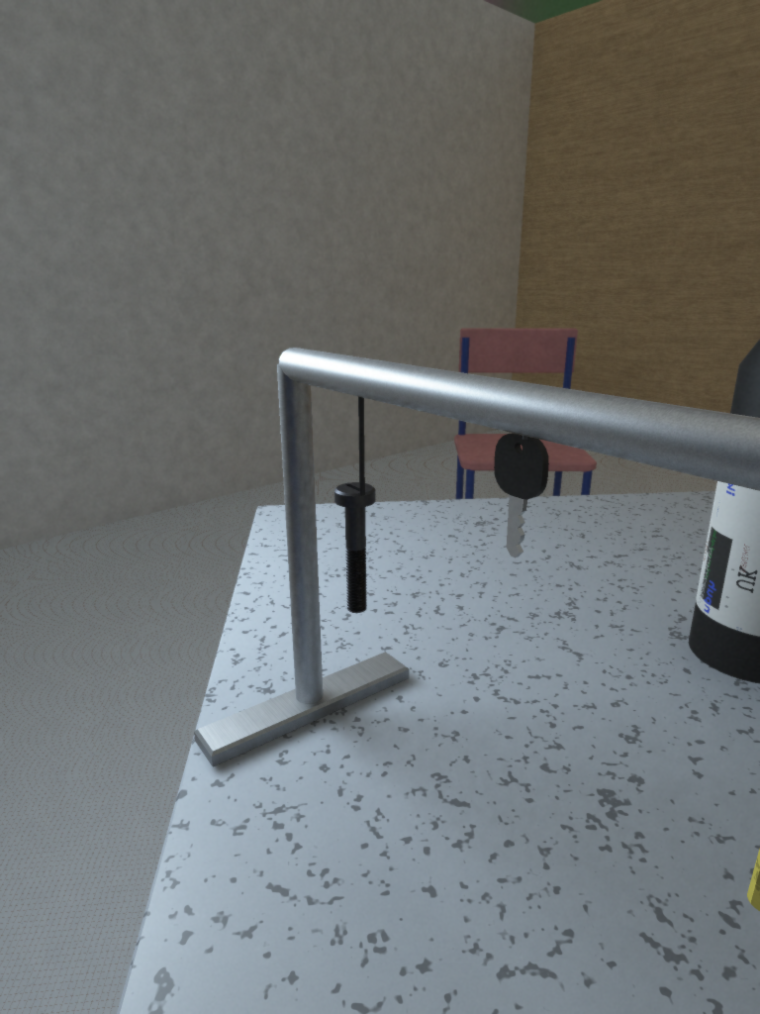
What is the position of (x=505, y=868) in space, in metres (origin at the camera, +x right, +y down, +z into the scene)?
(0.066, 0.190, 0.331)

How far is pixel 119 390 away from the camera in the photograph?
2.70m

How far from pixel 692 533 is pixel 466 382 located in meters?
0.63

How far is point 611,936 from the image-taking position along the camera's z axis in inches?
11.68

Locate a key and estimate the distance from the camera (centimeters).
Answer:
(520, 480), 24.8 centimeters

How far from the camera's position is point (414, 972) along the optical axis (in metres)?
0.28

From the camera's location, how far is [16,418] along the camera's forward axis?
2.46m

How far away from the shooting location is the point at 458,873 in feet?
1.08

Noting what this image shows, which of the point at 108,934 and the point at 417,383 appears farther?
the point at 108,934

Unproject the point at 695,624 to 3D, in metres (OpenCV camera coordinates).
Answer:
(0.261, 0.097, 0.521)

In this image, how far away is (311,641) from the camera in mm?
427

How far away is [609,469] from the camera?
141.57 inches

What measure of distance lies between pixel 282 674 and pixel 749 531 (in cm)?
36.6

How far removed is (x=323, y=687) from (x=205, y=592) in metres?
1.82

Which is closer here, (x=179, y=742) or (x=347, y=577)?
(x=347, y=577)

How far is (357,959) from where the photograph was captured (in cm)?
28.7

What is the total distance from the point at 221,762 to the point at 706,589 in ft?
1.27

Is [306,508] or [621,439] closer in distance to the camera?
[621,439]
